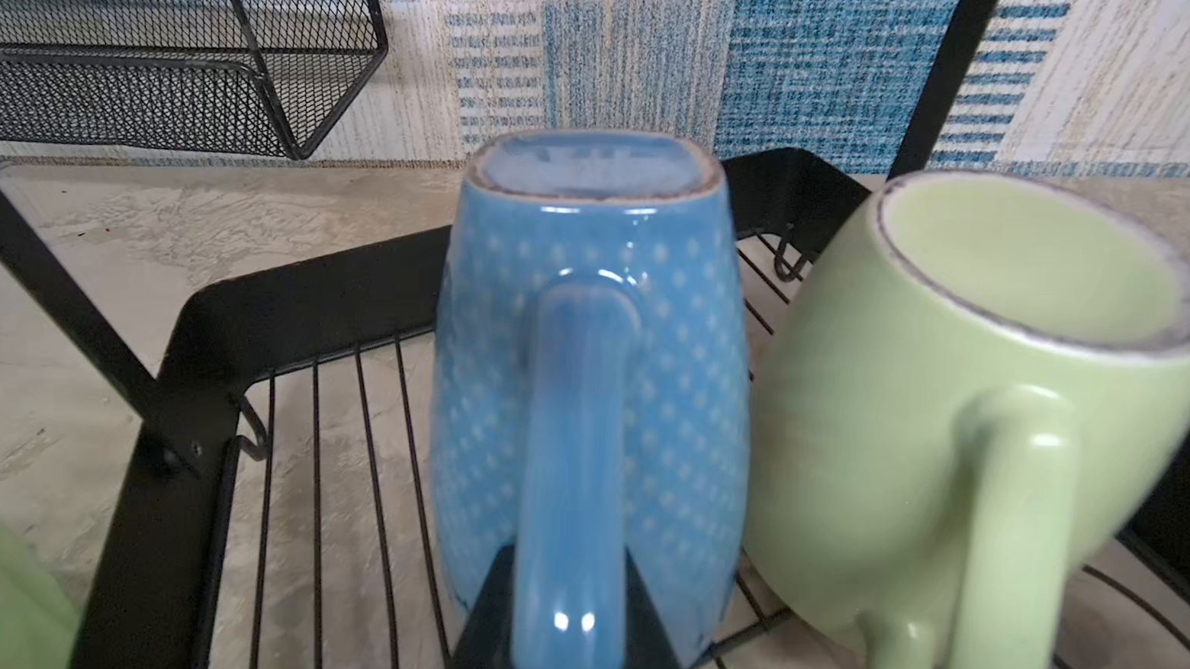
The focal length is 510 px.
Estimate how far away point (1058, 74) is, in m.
0.344
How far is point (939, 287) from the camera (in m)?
0.100
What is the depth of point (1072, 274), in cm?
10.3
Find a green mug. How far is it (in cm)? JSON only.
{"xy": [889, 445], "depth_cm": 10.9}
